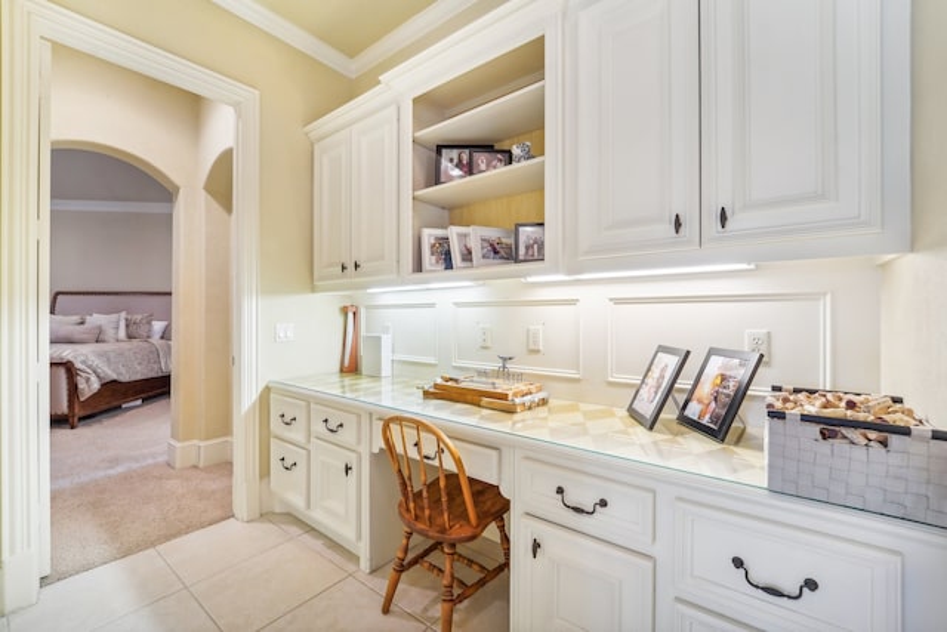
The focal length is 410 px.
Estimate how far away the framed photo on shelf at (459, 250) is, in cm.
190.8
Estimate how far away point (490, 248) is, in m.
1.83
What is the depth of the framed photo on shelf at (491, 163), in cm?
193.5
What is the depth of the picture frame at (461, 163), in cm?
200.2
